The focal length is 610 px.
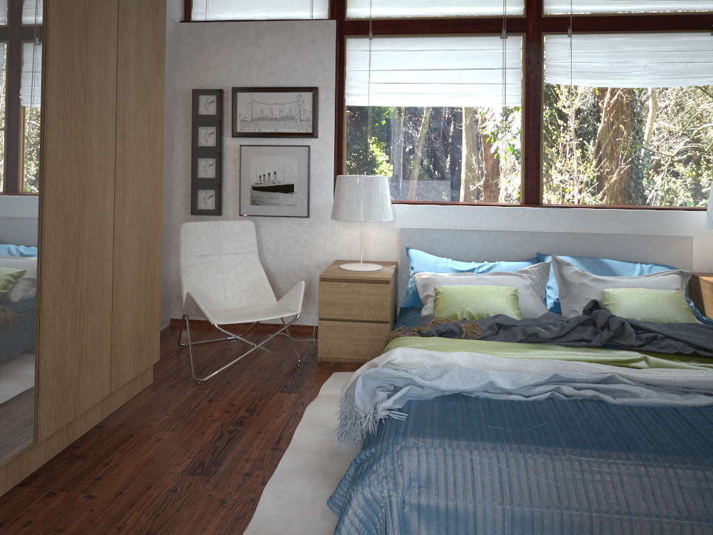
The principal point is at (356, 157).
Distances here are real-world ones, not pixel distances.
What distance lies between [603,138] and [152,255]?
3.00 meters

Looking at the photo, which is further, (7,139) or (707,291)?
(707,291)

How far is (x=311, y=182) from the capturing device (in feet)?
14.0

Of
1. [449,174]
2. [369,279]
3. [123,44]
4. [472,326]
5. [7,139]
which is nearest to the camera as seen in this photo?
[7,139]

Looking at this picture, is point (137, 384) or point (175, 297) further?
point (175, 297)

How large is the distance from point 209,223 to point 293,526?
220 cm

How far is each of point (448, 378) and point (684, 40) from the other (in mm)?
3042

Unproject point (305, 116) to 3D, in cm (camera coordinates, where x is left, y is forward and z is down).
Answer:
(36, 425, -28)

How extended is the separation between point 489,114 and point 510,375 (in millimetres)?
2232

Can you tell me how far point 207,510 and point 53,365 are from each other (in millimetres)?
718

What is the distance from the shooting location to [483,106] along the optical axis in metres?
4.25

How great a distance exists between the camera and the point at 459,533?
1.72m

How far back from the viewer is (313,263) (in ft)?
13.9

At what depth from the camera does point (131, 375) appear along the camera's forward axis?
2.62 m

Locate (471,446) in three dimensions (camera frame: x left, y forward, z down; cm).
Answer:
(-36, 189, 90)

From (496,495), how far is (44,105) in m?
1.87

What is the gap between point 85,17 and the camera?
2.25 metres

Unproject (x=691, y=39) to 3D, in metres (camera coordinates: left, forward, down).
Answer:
(-2.23, 4.05, -0.78)

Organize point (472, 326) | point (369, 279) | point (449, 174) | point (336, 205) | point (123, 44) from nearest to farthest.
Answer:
point (123, 44) → point (472, 326) → point (369, 279) → point (336, 205) → point (449, 174)

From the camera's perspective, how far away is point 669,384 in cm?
229

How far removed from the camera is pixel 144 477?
225 centimetres

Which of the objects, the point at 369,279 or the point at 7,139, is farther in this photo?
the point at 369,279

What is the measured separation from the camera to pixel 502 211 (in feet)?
13.4
